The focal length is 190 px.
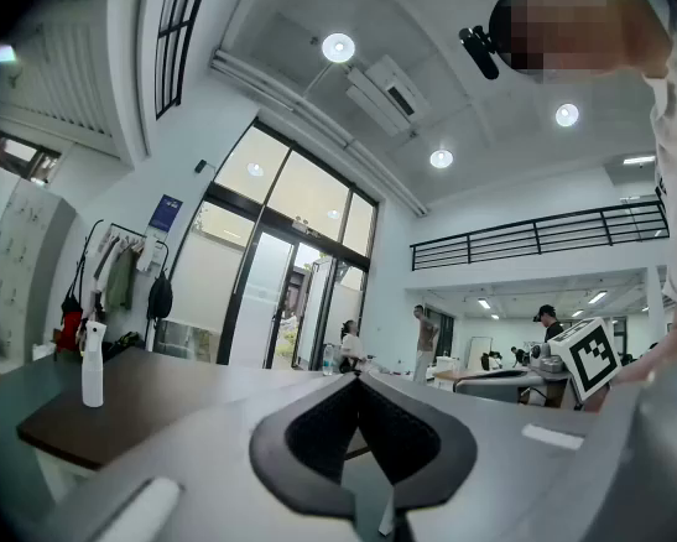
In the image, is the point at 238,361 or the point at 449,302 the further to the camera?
the point at 449,302

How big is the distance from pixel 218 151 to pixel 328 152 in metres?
2.086

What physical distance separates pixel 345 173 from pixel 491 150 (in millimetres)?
3687

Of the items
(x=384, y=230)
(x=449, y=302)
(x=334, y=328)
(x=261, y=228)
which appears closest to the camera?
(x=261, y=228)

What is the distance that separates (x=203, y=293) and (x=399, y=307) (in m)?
3.925

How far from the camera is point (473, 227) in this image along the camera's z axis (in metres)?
3.699

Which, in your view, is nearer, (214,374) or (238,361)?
(214,374)

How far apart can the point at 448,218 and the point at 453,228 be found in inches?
15.04

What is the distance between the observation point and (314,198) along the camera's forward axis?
363.6 cm

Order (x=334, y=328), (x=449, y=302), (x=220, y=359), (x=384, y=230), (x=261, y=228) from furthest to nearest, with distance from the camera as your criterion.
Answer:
(x=449, y=302), (x=384, y=230), (x=334, y=328), (x=261, y=228), (x=220, y=359)

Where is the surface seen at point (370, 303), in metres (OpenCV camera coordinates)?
(0.675, 0.693, 3.862)

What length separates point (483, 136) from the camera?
3.124m

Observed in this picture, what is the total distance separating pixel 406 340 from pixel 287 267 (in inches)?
133.83

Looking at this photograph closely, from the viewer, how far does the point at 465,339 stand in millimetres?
5787

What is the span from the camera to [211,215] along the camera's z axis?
8.135 feet

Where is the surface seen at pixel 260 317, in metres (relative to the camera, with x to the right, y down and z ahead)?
(-1.212, 0.701, 2.764)

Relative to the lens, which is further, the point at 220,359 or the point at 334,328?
the point at 334,328

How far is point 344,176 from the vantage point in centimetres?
411.3

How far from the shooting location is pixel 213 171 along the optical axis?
7.616 ft

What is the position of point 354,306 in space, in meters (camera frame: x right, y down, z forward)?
(0.335, 0.748, 3.899)

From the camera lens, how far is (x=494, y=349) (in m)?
5.023

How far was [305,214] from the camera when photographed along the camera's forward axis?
11.307 ft

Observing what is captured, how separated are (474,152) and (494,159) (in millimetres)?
525
